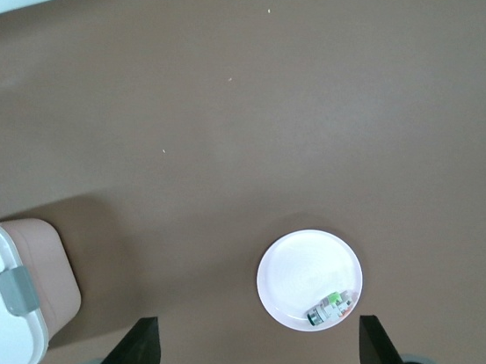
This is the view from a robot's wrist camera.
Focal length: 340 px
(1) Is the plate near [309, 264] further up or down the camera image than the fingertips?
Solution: up
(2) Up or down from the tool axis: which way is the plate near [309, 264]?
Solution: down
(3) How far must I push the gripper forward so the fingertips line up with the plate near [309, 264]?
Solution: 43.2 cm
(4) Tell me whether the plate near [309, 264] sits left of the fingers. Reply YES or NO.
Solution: NO
